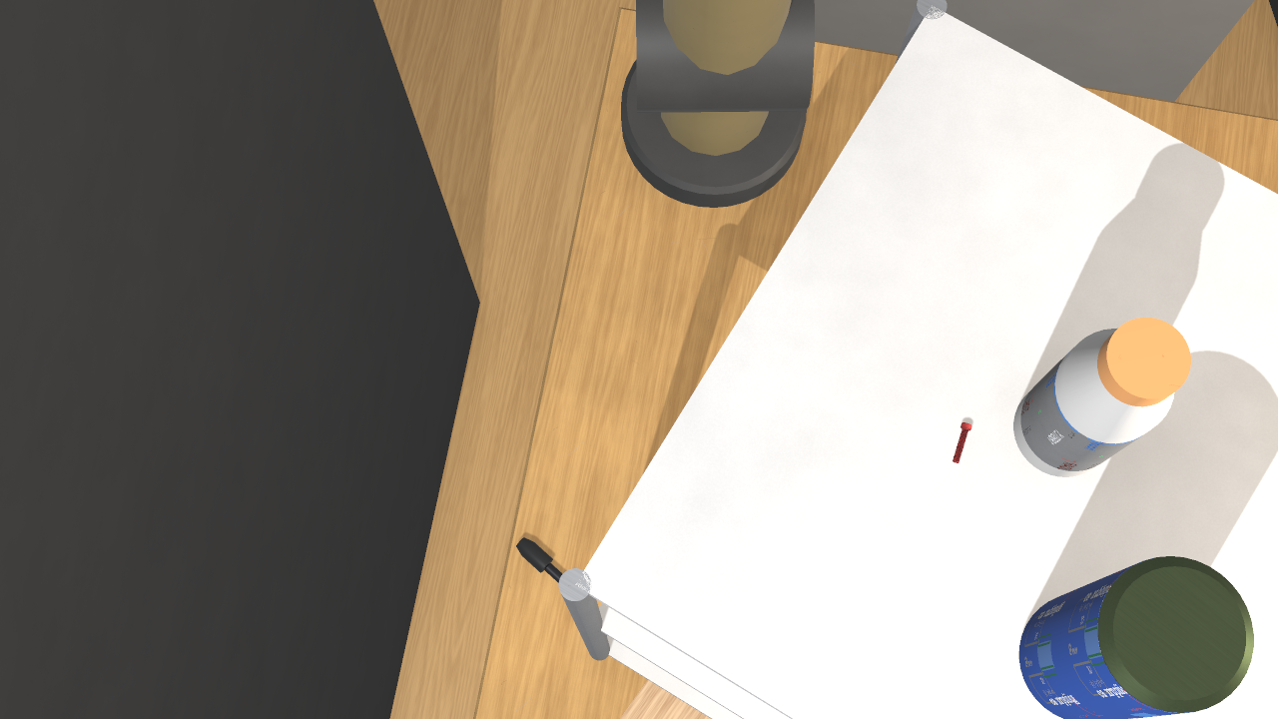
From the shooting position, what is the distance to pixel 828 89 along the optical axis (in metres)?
1.181

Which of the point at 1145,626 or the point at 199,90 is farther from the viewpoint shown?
the point at 199,90

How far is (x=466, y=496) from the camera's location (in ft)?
6.777

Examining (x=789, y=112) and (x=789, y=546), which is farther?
(x=789, y=112)

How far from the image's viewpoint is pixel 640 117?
3.739 feet

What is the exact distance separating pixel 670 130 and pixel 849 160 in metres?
0.388

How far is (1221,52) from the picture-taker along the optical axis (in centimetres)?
220.1

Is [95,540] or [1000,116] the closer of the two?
[1000,116]

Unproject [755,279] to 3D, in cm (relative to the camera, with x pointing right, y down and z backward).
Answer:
(7.9, -5.5, -114.9)

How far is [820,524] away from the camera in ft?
2.348

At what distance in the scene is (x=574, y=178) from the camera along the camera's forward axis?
2.163 meters

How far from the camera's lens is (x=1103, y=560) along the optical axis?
0.712 m

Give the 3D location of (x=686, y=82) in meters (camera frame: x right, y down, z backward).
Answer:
(0.028, -0.164, -0.999)

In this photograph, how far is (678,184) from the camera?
1.131m

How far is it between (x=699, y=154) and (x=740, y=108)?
0.109 metres

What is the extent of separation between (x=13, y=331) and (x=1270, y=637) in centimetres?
55.6

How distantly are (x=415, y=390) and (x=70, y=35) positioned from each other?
1.045m
